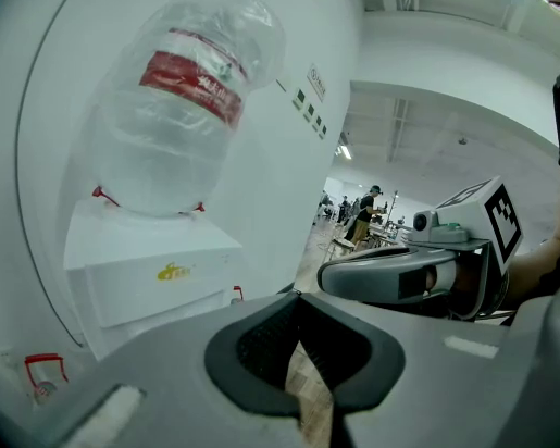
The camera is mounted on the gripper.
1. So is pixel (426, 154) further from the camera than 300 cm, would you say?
Yes.
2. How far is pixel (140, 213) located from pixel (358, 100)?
Roughly 408.3 cm.
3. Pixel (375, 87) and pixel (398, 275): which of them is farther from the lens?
My answer is pixel (375, 87).
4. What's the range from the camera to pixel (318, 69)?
I'd say 70.3 cm.
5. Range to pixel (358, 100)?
That's 273.9 cm.
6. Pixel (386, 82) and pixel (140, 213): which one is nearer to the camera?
Closer: pixel (140, 213)
